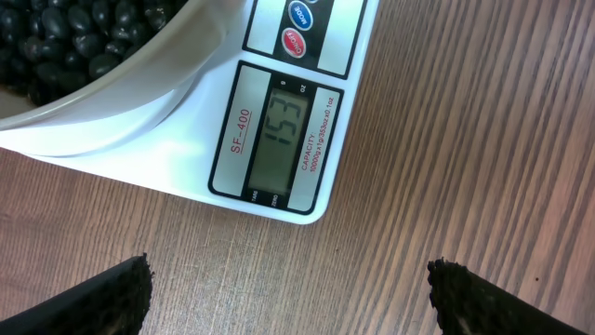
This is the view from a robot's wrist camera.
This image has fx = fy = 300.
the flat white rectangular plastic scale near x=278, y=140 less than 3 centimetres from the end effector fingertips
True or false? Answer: false
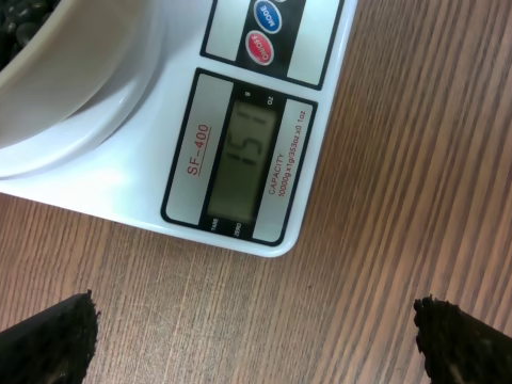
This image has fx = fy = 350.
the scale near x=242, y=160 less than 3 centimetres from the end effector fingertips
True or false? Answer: false
